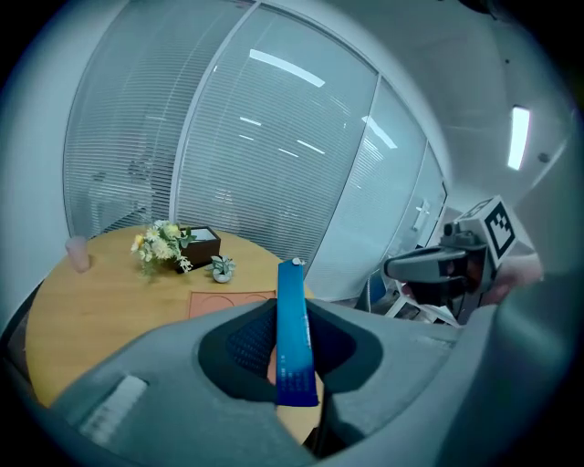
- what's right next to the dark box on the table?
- A bunch of white and yellow flowers is next to the dark box, with a small potted plant on its other side.
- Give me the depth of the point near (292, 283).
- The point near (292, 283) sits about 0.100 meters away.
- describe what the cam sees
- A fisheye view over a gripper holding a long blue object, with a round wooden table carrying flowers, a dark box, a small plant and a cup, in front of glass partitions with blinds, and another handheld device with a marker cube at right.
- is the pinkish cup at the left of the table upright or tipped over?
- upright
